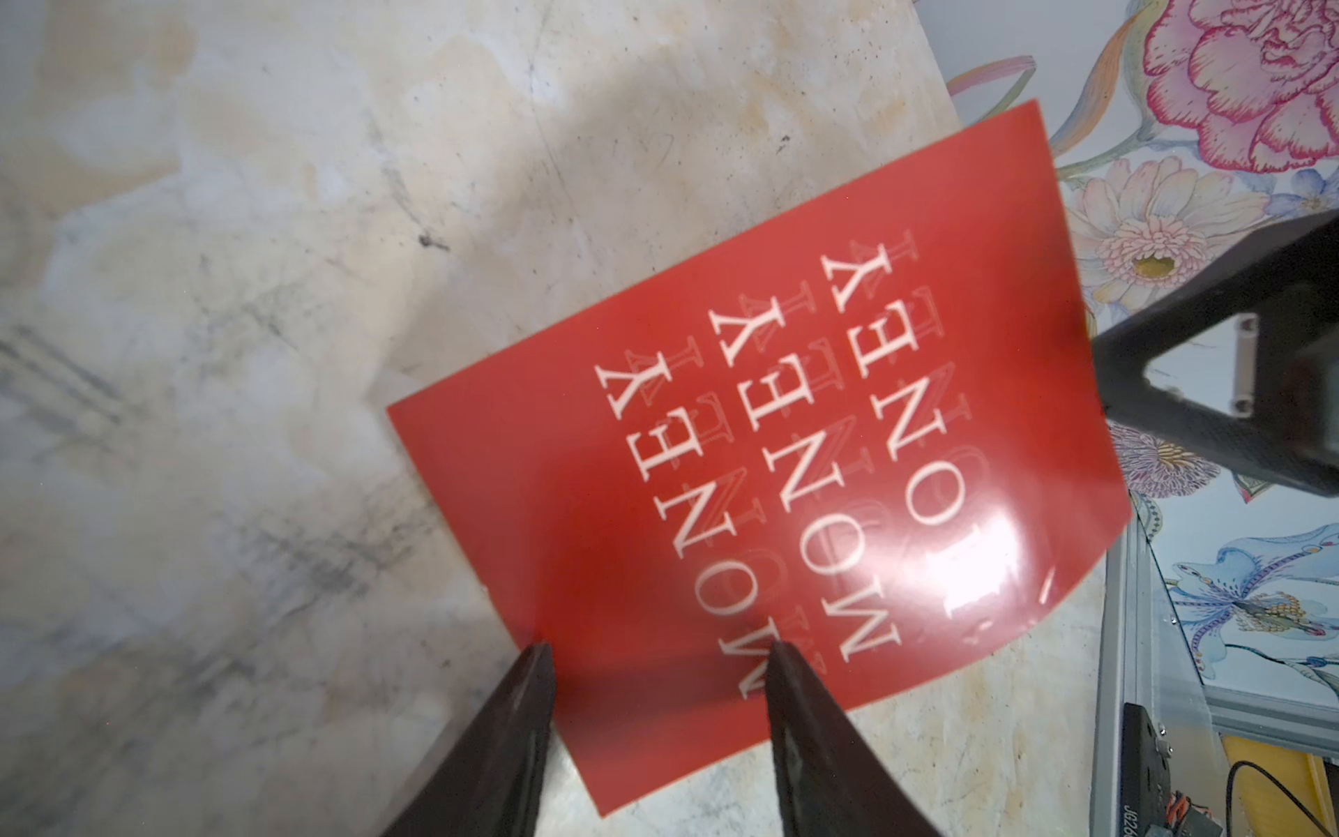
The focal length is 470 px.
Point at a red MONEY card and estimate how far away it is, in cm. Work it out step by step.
Position in the image: (761, 464)
Opposite edges: (502, 619), (1088, 337)
Apparent span = √((1088 - 502)² + (619 - 337)²) = 650 px
Physical span ≈ 13.1 cm
Distance = focal length · physical span / apparent span = 470 · 13.1 / 650 = 9.5 cm
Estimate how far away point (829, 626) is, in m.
0.100
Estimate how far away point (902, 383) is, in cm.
9.4
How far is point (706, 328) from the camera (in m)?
0.091
